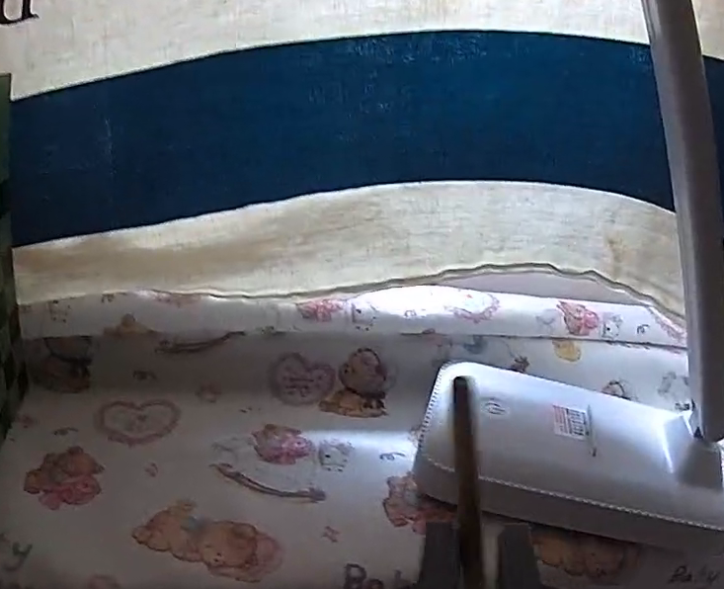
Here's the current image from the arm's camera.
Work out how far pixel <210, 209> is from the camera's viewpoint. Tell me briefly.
Roughly 24.1 centimeters.
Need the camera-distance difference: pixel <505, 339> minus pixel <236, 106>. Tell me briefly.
About 6.0 centimeters further away.
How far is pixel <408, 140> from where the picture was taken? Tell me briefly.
Looks like 23.8 centimeters.
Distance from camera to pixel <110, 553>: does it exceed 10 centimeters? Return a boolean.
true
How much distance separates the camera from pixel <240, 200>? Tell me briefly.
About 24.1 centimeters.
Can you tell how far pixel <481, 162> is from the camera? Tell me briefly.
About 24.3 centimeters from the camera.
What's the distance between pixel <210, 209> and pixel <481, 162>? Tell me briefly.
Just about 11.1 centimeters.
